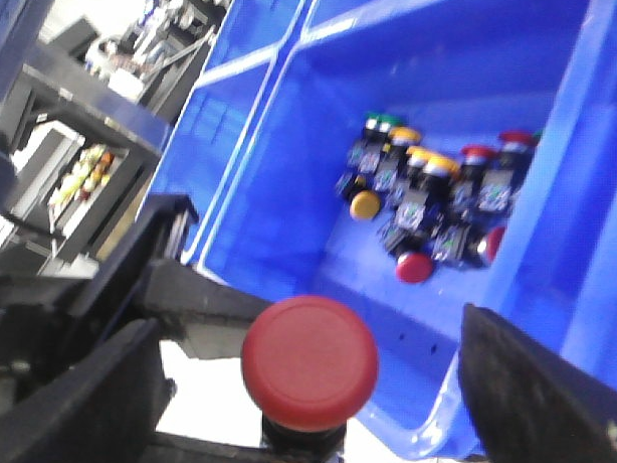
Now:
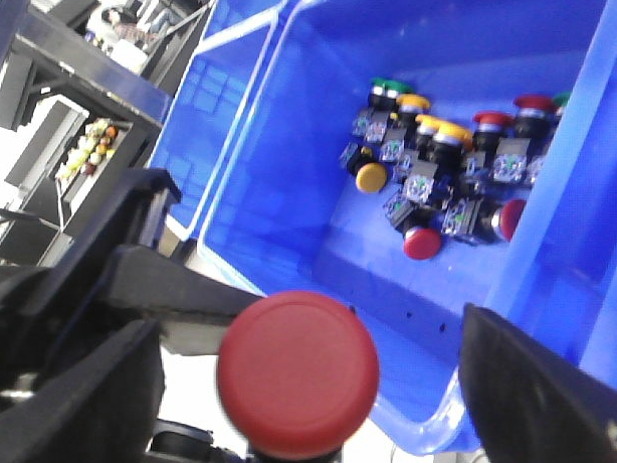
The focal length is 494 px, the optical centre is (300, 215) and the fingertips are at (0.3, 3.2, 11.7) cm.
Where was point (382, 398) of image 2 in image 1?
[379, 408]
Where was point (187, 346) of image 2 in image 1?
[206, 348]
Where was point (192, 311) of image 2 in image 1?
[215, 315]
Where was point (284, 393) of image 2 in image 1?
[300, 377]
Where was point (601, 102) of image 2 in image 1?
[571, 138]
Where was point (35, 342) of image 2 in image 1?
[82, 339]
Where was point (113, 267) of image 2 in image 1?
[146, 276]
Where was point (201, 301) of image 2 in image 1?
[223, 306]
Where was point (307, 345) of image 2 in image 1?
[318, 339]
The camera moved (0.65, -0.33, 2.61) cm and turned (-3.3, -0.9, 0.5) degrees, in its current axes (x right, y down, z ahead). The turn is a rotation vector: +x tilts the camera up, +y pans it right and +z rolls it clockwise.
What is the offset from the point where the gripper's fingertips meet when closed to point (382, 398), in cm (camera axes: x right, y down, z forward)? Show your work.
In image 1: (379, 408)
Lens distortion: small
Without the rotation = (379, 408) rotated by (3.3, 0.9, -0.5) degrees = (387, 376)
Disparity in y = 376 - 398 = -22 px
Pixels from centre = 376 - 215 = 161 px
Depth = (focal length * move down - pixels from centre * move ahead) / disparity = (494 * (-0.33) - 161 * 2.61) / (-22) = (-163.02 - 420.21) / (-22) = -583.23 / (-22) = 26.5 cm
Right of the camera = (x - centre x) * depth / focal length = (382 - 300) * 26.5 / 494 = 4.4 cm
Down from the camera = (y - centre y) * depth / focal length = (398 - 215) * 26.5 / 494 = 9.8 cm
From the fingertips = (right, down, depth) - fingertips = (4.4, 9.8, 26.5) - (0.3, 3.2, 11.7) = (4.1, 6.6, 14.8) cm
Is that point where the fingertips would close? no
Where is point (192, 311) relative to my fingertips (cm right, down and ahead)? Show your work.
In image 1: (215, 315)
Lens distortion: small
Without the rotation = (215, 315) rotated by (3.3, 0.9, -0.5) degrees = (225, 286)
Disparity in x = 225 - 192 = 33 px
Pixels from centre = 225 - 300 = -75 px
Depth = (focal length * move right - pixels from centre * move ahead) / disparity = (494 * 0.65 - (-75) * 2.61) / 33 = (321.1 - (-195.75)) / 33 = 516.85 / 33 = 15.7 cm
Right of the camera = (x - centre x) * depth / focal length = (192 - 300) * 15.7 / 494 = -3.4 cm
Down from the camera = (y - centre y) * depth / focal length = (311 - 215) * 15.7 / 494 = 3.1 cm
From the fingertips = (right, down, depth) - fingertips = (-3.4, 3.1, 15.7) - (0.3, 3.2, 11.7) = (-3.7, -0.1, 4.0) cm
Is that point where the fingertips would close? no
